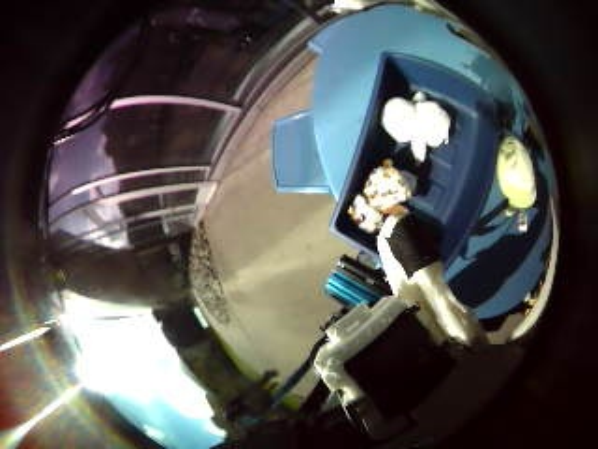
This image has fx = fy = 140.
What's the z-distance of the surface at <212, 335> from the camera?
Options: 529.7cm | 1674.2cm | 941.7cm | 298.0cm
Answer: 529.7cm
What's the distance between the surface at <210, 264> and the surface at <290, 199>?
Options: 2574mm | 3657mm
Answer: 3657mm
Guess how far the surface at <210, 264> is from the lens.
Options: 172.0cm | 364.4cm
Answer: 364.4cm
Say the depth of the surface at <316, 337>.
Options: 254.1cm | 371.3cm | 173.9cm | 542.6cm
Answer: 173.9cm
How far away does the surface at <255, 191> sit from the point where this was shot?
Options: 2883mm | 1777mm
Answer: 1777mm
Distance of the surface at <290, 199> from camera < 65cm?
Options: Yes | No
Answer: No
